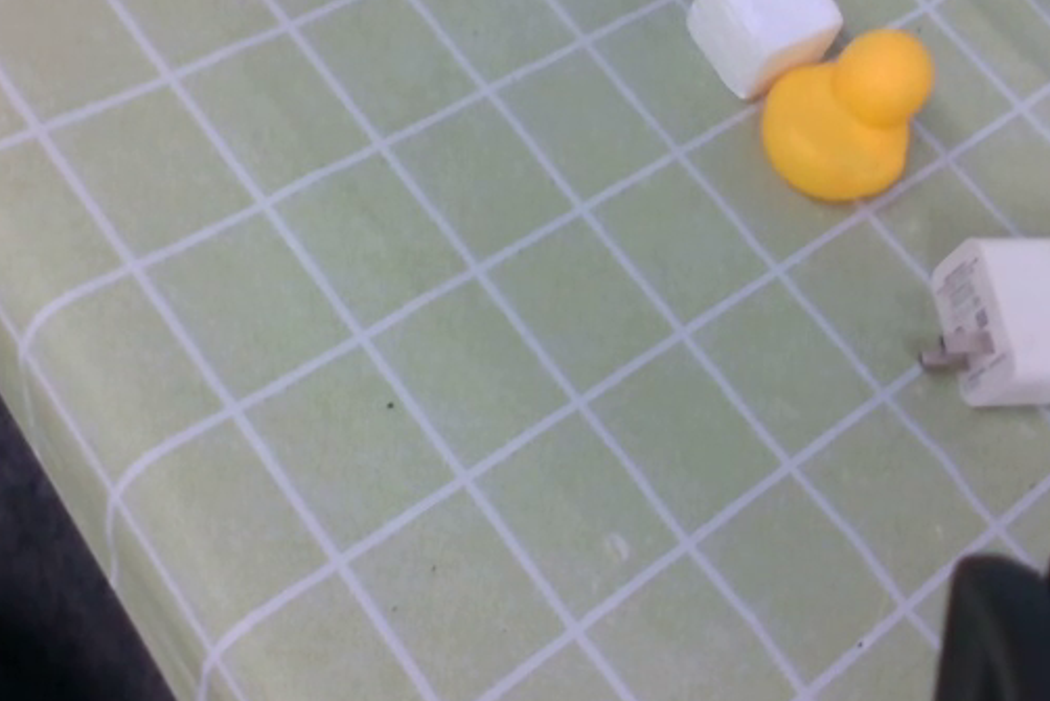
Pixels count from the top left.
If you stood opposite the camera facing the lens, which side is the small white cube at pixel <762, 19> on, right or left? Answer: left
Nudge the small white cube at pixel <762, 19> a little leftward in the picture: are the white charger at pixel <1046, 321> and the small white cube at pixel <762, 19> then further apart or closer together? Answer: further apart
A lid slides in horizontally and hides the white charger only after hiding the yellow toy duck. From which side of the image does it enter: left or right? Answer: left
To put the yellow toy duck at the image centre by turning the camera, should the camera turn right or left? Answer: right
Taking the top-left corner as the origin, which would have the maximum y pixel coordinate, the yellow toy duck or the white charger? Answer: the white charger
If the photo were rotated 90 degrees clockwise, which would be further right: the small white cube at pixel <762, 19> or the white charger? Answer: the small white cube
